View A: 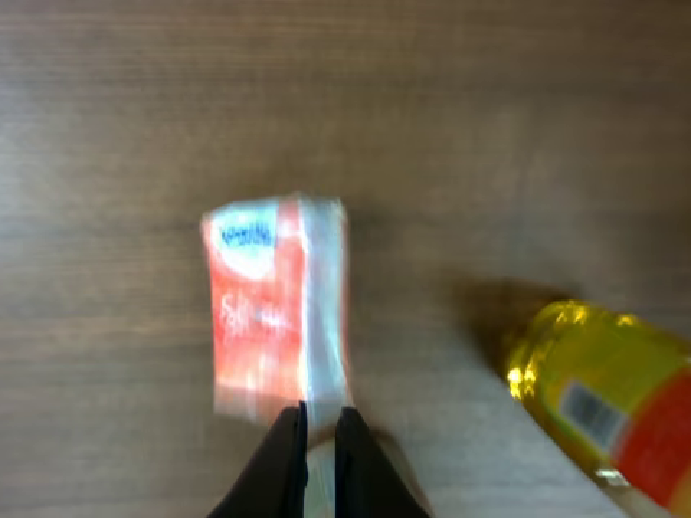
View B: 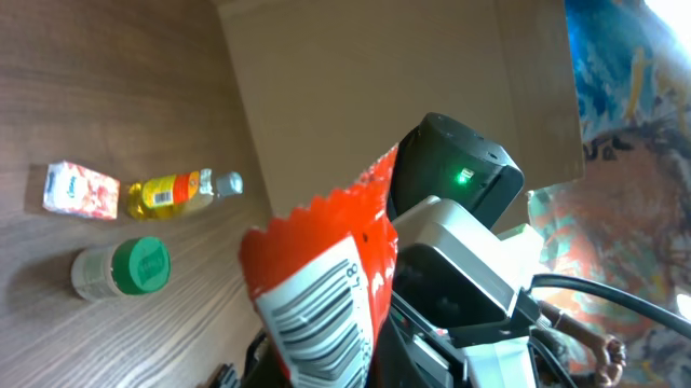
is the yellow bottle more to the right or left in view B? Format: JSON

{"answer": "left"}

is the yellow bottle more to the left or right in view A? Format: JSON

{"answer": "right"}

